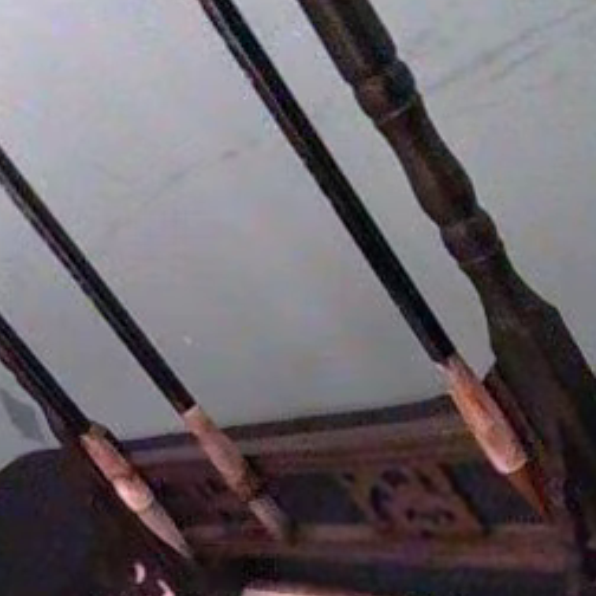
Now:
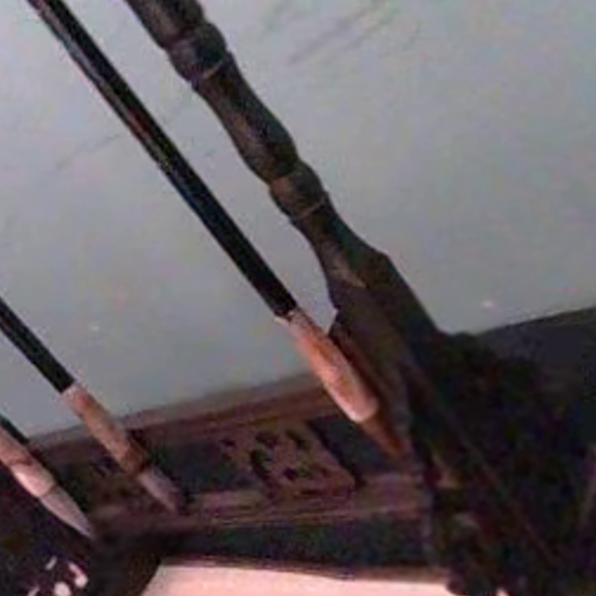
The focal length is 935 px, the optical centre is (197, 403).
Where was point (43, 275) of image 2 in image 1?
[141, 285]
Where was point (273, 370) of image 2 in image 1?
[369, 396]
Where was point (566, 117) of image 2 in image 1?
out of view
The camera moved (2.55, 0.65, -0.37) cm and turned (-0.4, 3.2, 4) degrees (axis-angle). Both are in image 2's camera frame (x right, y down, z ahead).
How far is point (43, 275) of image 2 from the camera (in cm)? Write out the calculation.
In image 1: (141, 285)
Lens distortion: small
With the camera's turn undone = (141, 285) rotated by (0.4, -3.2, -4) degrees = (80, 284)
Parallax in x = 80 - 43 = 37 px
Pixels from centre = 80 - 197 = -117 px
Depth = (focal length * move right - pixels from centre * move ahead) / parallax = (935 * 2.55 - (-117) * (-0.37)) / 37 = (2384.25 - 43.29) / 37 = 2340.96 / 37 = 63.3 cm
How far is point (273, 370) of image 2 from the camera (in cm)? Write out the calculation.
In image 1: (369, 396)
Lens distortion: small
With the camera's turn undone = (369, 396) rotated by (0.4, -3.2, -4) degrees = (314, 379)
Parallax in x = 314 - 273 = 41 px
Pixels from centre = 314 - 197 = 117 px
Depth = (focal length * move right - pixels from centre * move ahead) / parallax = (935 * 2.55 - 117 * (-0.37)) / 41 = (2384.25 - (-43.29)) / 41 = 2427.54 / 41 = 59.2 cm
